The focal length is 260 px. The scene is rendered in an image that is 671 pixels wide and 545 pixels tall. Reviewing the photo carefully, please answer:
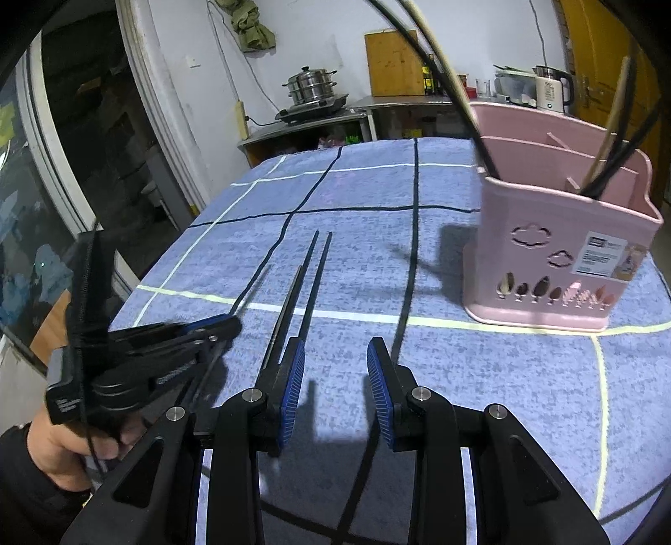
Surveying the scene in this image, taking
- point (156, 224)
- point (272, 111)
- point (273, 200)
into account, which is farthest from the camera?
point (156, 224)

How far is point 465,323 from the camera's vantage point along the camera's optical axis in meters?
0.172

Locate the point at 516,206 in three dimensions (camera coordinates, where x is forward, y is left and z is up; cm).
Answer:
(10.5, -9.5, 3.9)

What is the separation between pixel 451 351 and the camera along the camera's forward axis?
16.0 cm

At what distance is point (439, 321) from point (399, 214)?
0.152 m

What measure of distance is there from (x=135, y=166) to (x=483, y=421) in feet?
11.571

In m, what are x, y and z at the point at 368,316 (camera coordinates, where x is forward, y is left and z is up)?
(0.201, -0.028, -0.027)

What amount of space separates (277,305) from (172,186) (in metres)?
1.855

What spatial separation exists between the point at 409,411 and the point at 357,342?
0.116 metres

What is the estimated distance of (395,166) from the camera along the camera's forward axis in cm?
39.6

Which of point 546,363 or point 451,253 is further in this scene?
point 451,253

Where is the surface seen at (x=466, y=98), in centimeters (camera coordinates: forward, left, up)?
(9.7, -7.1, 9.7)

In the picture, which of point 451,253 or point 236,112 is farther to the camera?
point 236,112

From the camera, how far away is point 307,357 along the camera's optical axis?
0.618 feet

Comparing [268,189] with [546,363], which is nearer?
[546,363]

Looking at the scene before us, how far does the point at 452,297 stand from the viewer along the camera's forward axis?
0.192 meters

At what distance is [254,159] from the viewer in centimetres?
134.9

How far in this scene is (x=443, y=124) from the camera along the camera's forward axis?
1160 millimetres

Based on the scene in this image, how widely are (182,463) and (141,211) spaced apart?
3668mm

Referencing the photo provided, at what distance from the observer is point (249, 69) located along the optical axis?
1142 mm

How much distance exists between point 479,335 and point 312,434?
0.133 metres

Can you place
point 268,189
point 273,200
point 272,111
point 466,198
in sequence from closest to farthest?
point 466,198 → point 273,200 → point 268,189 → point 272,111

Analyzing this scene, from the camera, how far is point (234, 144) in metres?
1.207
